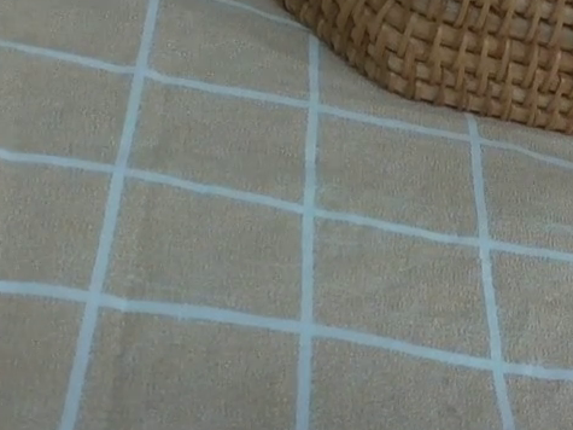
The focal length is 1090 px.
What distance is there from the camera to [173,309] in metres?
0.253

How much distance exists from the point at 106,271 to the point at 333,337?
55 millimetres

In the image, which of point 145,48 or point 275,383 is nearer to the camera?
point 275,383

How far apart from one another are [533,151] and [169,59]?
0.112 meters

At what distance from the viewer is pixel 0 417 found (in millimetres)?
223

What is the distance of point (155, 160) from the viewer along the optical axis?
0.938ft

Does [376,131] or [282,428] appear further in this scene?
[376,131]

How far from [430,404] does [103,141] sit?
0.354ft

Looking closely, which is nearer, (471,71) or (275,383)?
(275,383)

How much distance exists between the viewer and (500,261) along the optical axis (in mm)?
293

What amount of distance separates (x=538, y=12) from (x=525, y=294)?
0.079 metres

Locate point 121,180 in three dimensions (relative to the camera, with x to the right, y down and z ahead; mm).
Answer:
(-41, -9, 278)

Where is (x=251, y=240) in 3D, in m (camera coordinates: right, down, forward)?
(-0.009, 0.007, 0.274)

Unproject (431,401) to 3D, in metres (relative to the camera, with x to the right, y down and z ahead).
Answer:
(0.034, 0.044, 0.252)

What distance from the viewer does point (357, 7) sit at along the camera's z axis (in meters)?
0.316

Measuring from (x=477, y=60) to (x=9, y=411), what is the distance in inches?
6.52

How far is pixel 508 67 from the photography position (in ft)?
1.032

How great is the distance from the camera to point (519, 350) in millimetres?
271

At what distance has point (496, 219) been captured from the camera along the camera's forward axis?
0.304 m

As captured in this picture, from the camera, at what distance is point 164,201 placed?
10.88 inches

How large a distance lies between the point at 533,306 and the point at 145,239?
10.2cm
